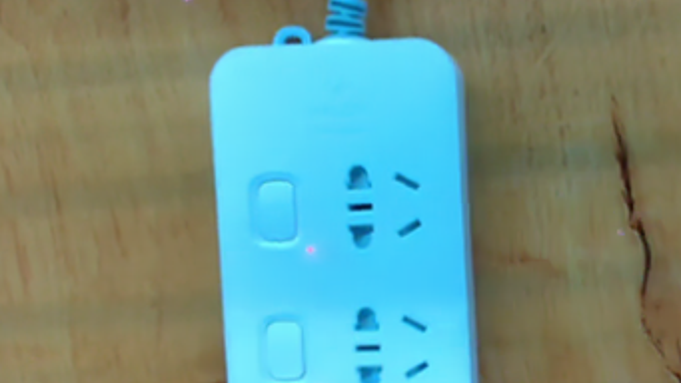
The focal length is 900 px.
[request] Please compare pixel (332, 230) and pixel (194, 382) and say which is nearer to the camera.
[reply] pixel (332, 230)
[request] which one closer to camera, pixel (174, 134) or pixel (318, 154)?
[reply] pixel (318, 154)
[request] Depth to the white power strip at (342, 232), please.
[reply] 268 mm
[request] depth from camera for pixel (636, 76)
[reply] 277 mm
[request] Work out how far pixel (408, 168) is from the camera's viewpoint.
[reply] 264 mm
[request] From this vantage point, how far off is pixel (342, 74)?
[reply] 266 mm
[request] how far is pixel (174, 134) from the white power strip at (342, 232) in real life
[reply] 75 mm
